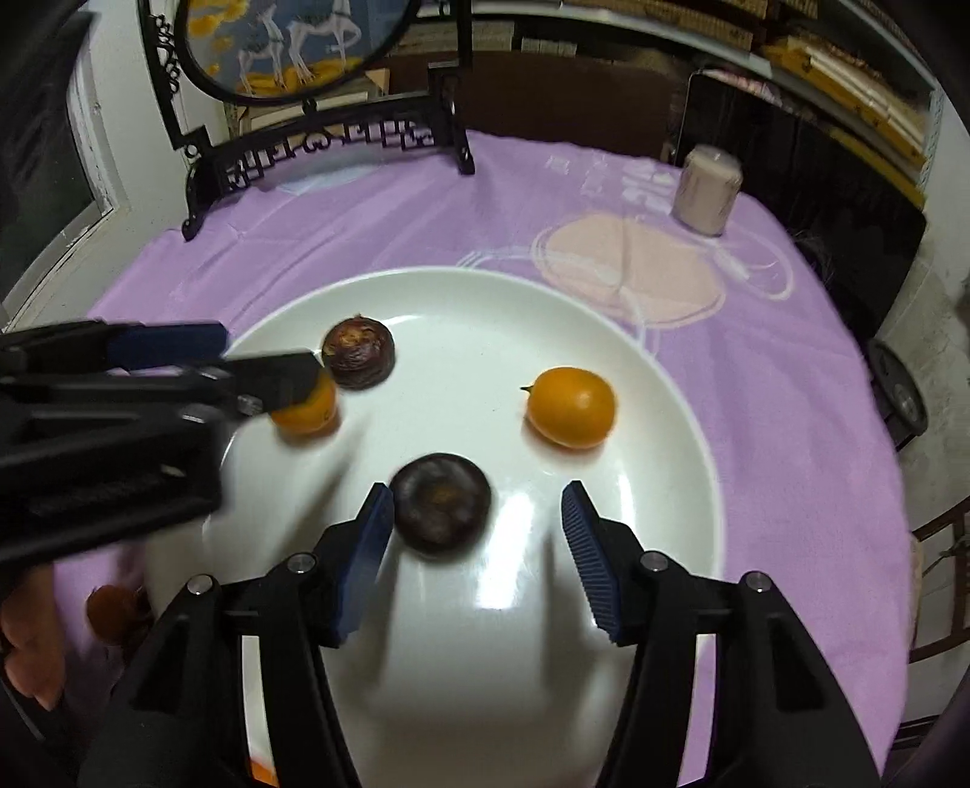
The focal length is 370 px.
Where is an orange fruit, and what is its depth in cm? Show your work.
Position in the image: (571, 407)
Edges: (526, 407), (616, 410)
Span in pixels = √((616 − 526)² + (410 − 407)²) = 90 px
Real span ≈ 3.9 cm
Depth = focal length × real span / span in pixels = 370 × 3.9 / 90 = 16.0 cm
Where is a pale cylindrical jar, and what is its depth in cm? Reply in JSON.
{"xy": [706, 188], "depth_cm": 27.7}
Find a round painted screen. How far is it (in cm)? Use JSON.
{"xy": [314, 140], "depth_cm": 36.1}
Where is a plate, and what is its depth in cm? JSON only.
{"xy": [655, 473], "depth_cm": 15.0}
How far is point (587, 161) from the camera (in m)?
0.416
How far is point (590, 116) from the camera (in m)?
0.771
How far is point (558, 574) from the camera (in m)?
0.137
